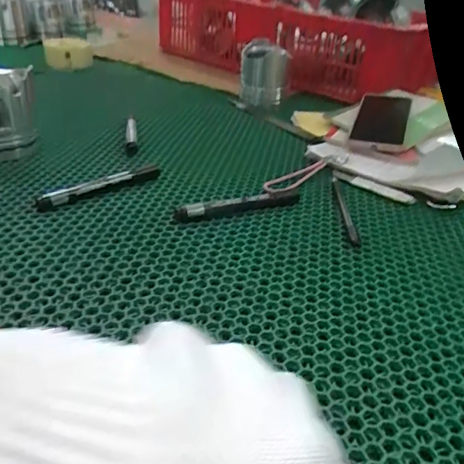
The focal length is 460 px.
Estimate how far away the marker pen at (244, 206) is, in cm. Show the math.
Opposite edges: (173, 215), (299, 197)
True size parallel to the image plane ≈ 13.4 cm
Size in pixels = sqrt((299 - 173)^2 + (215 - 197)^2) = 127 px
Depth = focal length * true size / size in pixels = 460 * 13.4 / 127 = 48.5 cm
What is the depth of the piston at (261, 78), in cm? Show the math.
Opposite edges: (261, 38), (261, 109)
True size parallel to the image plane ≈ 12.6 cm
Size in pixels = 109 - 38 = 71 px
Depth = focal length * true size / size in pixels = 460 * 12.6 / 71 = 81.6 cm
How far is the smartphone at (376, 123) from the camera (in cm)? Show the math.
Opposite edges: (356, 115), (407, 123)
True size parallel to the image plane ≈ 7.5 cm
Size in pixels = sqrt((407 - 356)^2 + (123 - 115)^2) = 52 px
Depth = focal length * true size / size in pixels = 460 * 7.5 / 52 = 66.3 cm
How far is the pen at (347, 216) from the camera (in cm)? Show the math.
Opposite edges: (332, 178), (357, 246)
True size parallel to the image plane ≈ 8.0 cm
Size in pixels = sqrt((357 - 332)^2 + (246 - 178)^2) = 72 px
Depth = focal length * true size / size in pixels = 460 * 8.0 / 72 = 51.1 cm
